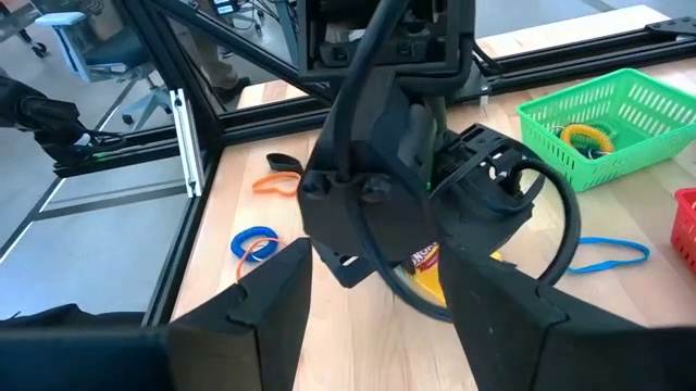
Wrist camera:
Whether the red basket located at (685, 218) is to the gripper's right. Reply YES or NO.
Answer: YES
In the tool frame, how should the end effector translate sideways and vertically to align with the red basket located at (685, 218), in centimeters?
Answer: 26.1 cm to the right / 6.2 cm down
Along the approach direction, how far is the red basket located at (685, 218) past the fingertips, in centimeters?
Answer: 16.1 cm
